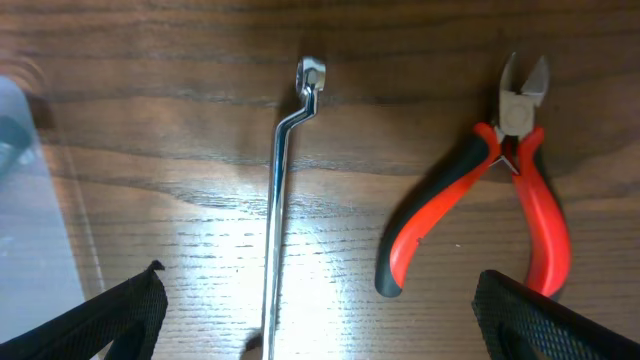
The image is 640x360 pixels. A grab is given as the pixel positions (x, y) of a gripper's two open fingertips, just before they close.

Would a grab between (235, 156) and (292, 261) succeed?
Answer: No

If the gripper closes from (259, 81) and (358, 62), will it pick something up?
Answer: Yes

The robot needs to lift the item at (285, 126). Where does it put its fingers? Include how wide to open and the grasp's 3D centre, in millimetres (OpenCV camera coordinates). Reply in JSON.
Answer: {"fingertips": [[261, 84], [342, 117]], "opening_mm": 34, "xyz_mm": [-6, -30, 126]}

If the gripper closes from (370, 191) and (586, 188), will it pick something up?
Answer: Yes

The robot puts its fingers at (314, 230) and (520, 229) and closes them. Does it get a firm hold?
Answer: No

